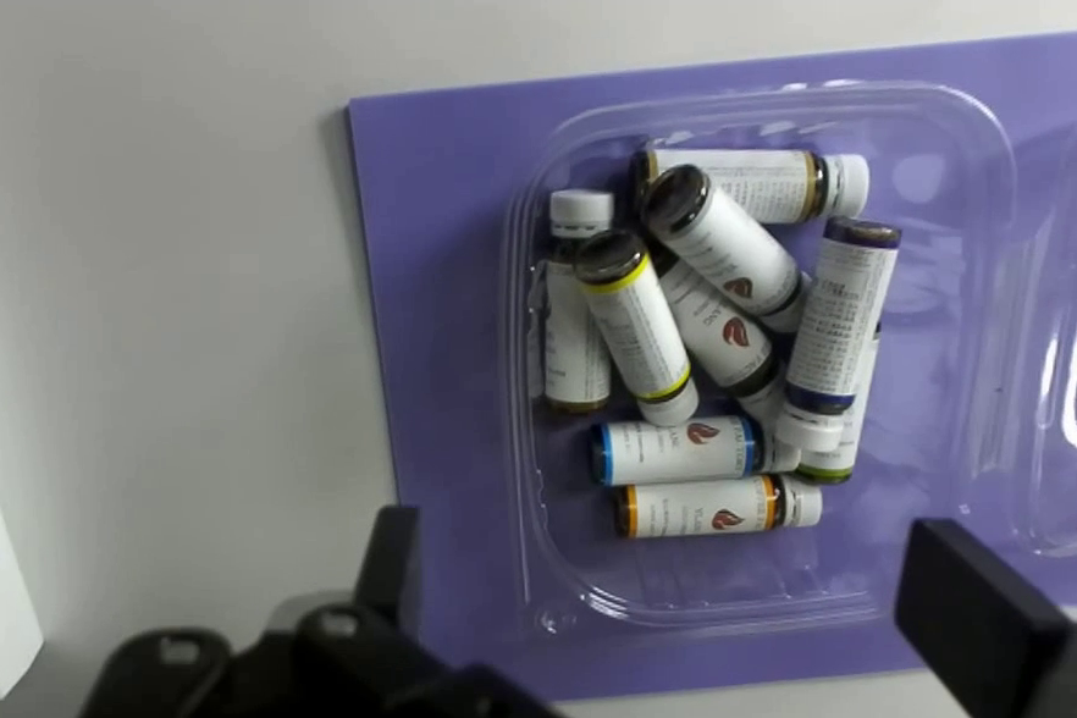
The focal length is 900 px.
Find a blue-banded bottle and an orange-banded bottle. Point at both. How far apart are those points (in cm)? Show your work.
Blue-banded bottle: pixel (677, 449), depth ~ 33.2 cm
Orange-banded bottle: pixel (705, 508), depth ~ 34.1 cm
Difference in the image plane ~ 2.6 cm
Depth difference = 34.1 - 33.2 = 0.9 cm
Straight-line distance = sqrt(difference in the image plane**2 + depth difference**2) = sqrt(2.6**2 + 0.9**2) = 2.8 cm
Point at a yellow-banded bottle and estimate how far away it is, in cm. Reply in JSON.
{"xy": [640, 330], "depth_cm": 29.6}
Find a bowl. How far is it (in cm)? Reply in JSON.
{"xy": [518, 464], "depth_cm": 35.8}
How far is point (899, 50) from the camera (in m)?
0.304
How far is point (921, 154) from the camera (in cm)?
31.6
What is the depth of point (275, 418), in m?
0.348
